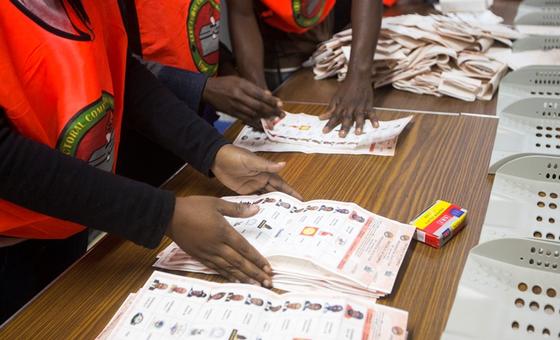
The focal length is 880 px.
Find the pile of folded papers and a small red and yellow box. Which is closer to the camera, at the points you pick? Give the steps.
Pile of folded papers: pixel (426, 56), depth ≈ 156.8 cm
Small red and yellow box: pixel (439, 223), depth ≈ 109.1 cm
Depths: 109.1 < 156.8
Answer: small red and yellow box
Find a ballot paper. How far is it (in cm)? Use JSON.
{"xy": [316, 246], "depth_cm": 105.7}
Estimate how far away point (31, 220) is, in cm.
106.1
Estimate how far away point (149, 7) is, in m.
1.37
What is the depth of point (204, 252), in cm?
104.7
